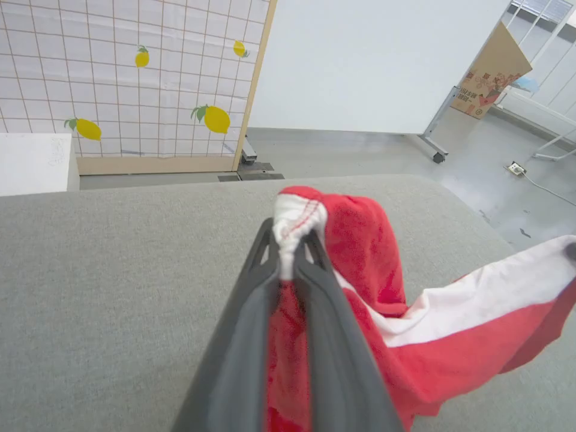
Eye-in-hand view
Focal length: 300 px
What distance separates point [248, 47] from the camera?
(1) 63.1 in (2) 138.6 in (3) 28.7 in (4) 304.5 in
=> (3) 28.7 in
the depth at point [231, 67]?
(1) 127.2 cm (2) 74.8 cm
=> (2) 74.8 cm
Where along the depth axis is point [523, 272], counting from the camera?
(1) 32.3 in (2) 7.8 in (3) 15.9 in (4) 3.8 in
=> (2) 7.8 in
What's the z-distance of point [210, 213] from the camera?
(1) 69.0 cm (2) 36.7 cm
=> (2) 36.7 cm
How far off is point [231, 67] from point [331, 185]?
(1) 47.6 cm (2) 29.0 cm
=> (1) 47.6 cm
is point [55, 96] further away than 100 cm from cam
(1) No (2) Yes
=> (1) No
